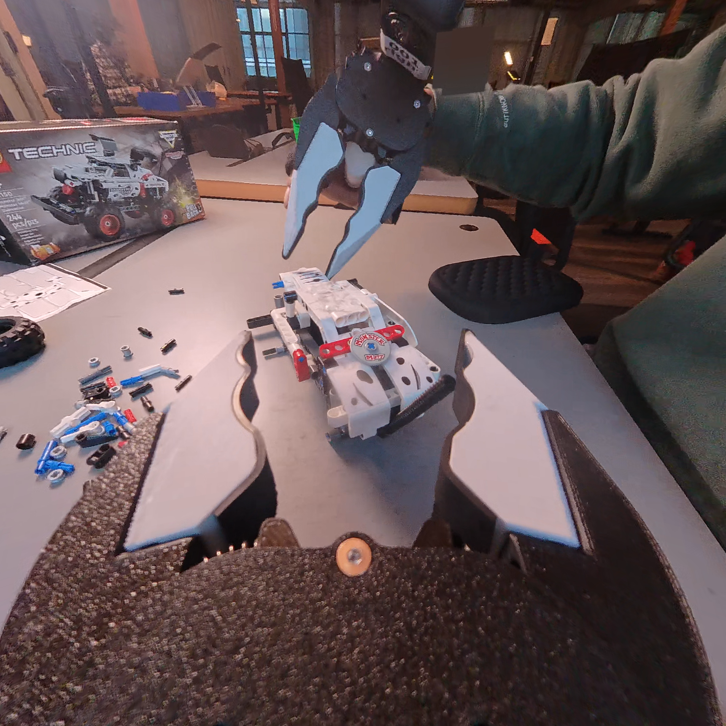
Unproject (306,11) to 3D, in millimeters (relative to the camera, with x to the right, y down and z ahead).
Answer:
(-863, -5348, 4690)

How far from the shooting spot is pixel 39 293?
13.68 inches

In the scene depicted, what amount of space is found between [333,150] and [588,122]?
0.821 feet

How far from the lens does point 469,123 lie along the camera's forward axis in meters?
0.29

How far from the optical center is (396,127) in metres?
0.24

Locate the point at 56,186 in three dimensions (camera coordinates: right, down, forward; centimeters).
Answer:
(-39.2, -22.5, 39.2)

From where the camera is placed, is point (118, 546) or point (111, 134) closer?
point (118, 546)

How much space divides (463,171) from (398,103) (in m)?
0.12

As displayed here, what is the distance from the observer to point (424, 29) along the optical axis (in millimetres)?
167

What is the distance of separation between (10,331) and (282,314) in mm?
237

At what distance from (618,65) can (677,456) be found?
1.33m

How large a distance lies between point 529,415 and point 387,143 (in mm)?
240

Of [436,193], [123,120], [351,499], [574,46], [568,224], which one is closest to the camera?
[351,499]

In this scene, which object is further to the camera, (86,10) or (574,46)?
(574,46)

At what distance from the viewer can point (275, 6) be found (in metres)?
4.28

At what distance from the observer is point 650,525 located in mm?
185

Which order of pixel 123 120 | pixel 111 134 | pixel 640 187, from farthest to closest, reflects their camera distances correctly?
pixel 123 120 > pixel 111 134 > pixel 640 187

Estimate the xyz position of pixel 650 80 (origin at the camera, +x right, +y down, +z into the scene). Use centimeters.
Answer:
(25.4, -24.9, 27.2)

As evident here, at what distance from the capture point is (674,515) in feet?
0.62

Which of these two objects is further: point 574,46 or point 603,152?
point 574,46

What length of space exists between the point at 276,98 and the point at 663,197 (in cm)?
514.0

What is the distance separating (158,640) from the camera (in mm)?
43

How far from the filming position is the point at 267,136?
3.964 feet
